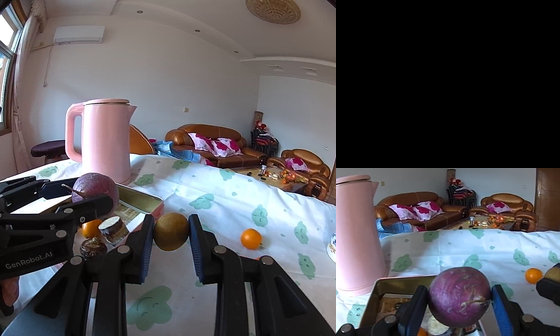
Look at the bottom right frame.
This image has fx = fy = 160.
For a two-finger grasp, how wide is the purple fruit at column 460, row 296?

1.7 inches.

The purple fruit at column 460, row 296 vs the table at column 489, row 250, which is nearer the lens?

The purple fruit.

